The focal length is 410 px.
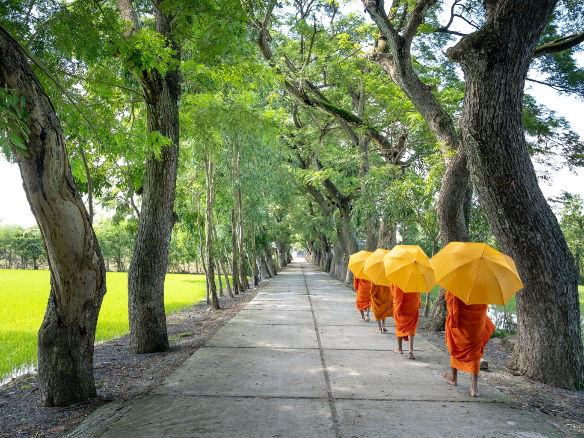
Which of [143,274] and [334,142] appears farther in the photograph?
[334,142]

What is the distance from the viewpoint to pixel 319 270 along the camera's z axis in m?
37.4

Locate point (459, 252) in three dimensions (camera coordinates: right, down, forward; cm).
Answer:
(196, 39, 483)

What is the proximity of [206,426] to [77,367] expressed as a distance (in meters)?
1.63

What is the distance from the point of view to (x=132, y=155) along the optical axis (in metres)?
5.79

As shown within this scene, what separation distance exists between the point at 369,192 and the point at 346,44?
4.26 metres

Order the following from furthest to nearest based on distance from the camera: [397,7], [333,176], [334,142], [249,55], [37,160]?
[334,142], [333,176], [397,7], [249,55], [37,160]

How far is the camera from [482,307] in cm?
470

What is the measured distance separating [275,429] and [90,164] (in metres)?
4.98

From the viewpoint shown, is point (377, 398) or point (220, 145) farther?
point (220, 145)

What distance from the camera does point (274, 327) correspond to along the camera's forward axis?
29.1 feet

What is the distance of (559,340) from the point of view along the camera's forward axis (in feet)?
17.6

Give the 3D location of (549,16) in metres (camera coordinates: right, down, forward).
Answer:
(3.39, -2.66, 5.45)

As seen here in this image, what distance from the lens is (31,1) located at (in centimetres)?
530

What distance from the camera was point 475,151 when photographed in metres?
5.68

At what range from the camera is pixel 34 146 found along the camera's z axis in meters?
3.75

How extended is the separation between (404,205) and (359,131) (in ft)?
11.8

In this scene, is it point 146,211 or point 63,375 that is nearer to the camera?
point 63,375

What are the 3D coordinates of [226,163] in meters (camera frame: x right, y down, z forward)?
(-2.26, -1.94, 14.29)

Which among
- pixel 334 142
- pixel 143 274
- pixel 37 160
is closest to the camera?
pixel 37 160

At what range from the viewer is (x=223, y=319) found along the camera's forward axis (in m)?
10.4

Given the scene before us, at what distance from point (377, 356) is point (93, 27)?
6464 millimetres

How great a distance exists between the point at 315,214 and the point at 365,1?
2039cm
